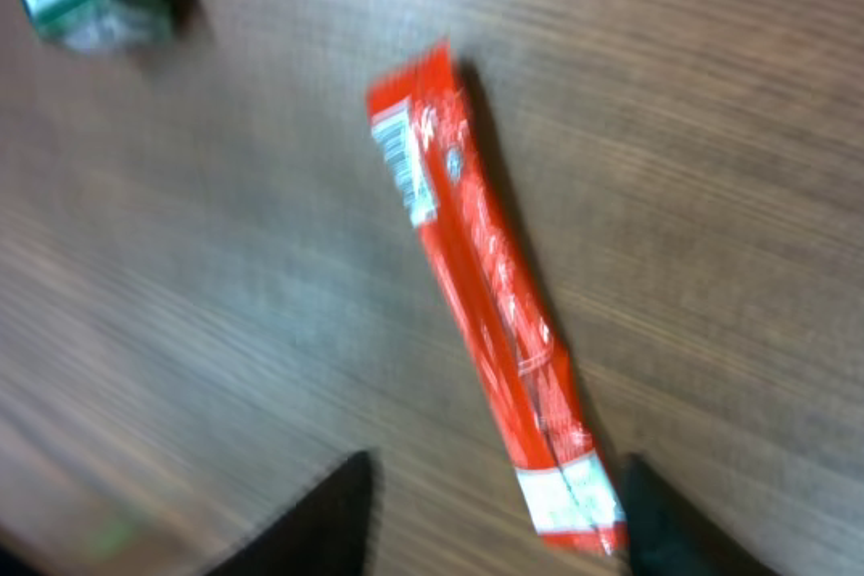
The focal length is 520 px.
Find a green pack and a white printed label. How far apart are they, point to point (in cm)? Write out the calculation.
Green pack: at (92, 23), depth: about 15.8 cm
White printed label: at (571, 497), depth: about 16.0 cm
Difference across the image: about 20.7 cm
Depth difference = 16.0 - 15.8 = 0.2 cm
Straight-line distance = sqrt(difference across the image^2 + depth difference^2) = sqrt(20.7^2 + 0.2^2) = 20.7 cm
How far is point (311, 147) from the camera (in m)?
0.168
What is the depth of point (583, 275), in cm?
15.0
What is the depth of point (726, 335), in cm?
14.2
